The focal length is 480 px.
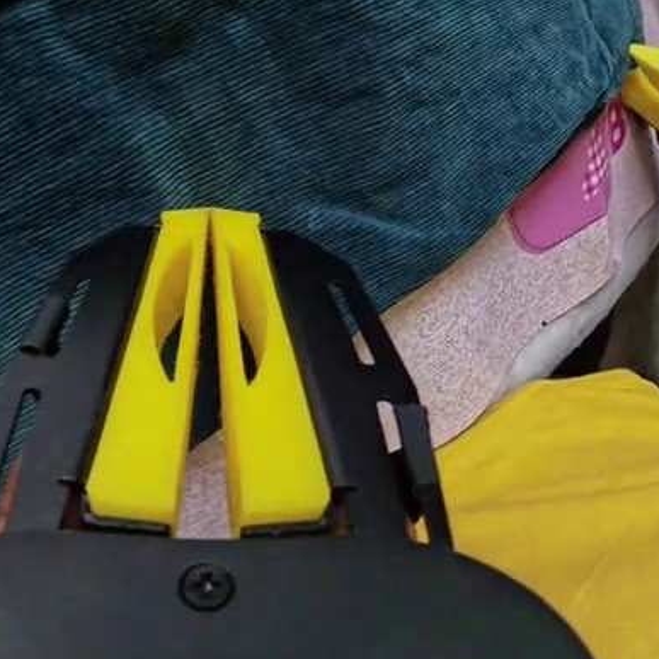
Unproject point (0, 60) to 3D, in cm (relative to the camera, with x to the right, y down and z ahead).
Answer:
(-9.9, -8.1, 10.7)

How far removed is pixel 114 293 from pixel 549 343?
1.044ft

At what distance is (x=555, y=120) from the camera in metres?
0.23

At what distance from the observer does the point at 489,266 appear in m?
0.27

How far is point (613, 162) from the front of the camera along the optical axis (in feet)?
1.05

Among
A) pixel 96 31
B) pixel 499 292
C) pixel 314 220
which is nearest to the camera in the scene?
pixel 96 31

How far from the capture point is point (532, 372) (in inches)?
13.20

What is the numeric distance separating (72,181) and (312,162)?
0.288ft

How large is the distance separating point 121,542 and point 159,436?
0.070ft

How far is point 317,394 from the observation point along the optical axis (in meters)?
0.08

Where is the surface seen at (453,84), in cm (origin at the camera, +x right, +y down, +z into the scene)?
(6.0, -10.3, 19.3)

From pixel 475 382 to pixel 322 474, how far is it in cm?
22.3

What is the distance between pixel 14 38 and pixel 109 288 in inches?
3.85

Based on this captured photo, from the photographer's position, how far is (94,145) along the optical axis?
0.14 m

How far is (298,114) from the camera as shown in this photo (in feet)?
0.54

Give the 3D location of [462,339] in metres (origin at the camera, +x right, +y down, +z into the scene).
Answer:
(0.073, 0.007, 0.264)

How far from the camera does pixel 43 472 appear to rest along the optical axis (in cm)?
6.2

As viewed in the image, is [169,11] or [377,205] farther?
[377,205]

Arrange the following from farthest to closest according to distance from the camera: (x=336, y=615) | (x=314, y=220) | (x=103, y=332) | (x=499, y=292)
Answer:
(x=499, y=292) > (x=314, y=220) > (x=103, y=332) > (x=336, y=615)

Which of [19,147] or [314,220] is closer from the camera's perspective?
[19,147]

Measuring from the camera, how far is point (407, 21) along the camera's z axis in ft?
0.57

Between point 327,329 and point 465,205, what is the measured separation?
0.463ft

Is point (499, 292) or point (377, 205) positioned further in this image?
point (499, 292)
